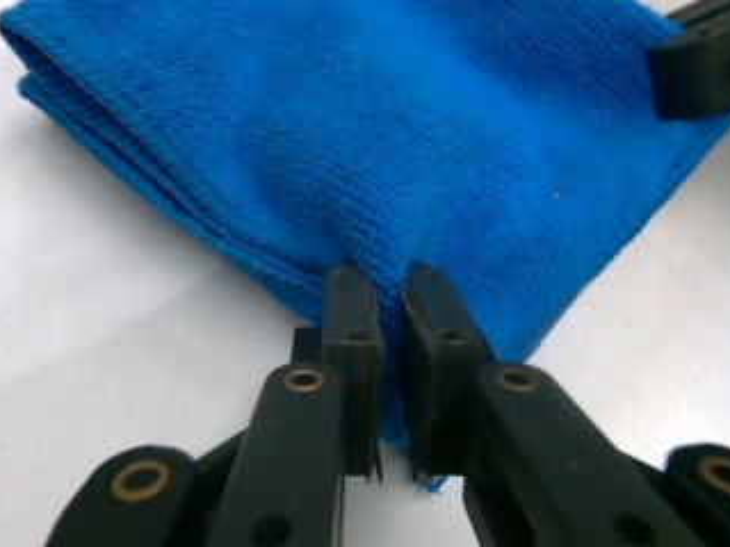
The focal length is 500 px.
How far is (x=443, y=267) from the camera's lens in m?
0.10

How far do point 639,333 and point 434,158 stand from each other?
93 millimetres

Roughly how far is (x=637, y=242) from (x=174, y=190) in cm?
14.8

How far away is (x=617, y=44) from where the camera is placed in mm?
142

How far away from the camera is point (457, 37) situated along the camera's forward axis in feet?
0.49

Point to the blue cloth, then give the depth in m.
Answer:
(384, 147), 0.104 m

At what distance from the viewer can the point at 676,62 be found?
0.480 feet

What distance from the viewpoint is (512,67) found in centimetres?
14.7

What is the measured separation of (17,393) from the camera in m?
0.10

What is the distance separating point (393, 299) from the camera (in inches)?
3.73

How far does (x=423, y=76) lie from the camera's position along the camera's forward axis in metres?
0.13

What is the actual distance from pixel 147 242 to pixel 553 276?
98 mm

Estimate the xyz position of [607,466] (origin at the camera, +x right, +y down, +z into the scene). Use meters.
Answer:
(0.026, 0.021, 0.055)

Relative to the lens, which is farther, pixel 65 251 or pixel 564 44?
pixel 564 44

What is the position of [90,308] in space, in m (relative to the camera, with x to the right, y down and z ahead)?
(-0.065, 0.008, 0.112)

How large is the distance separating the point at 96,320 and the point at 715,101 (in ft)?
0.58

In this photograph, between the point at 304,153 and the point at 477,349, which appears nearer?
the point at 477,349

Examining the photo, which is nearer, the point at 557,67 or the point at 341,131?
the point at 341,131
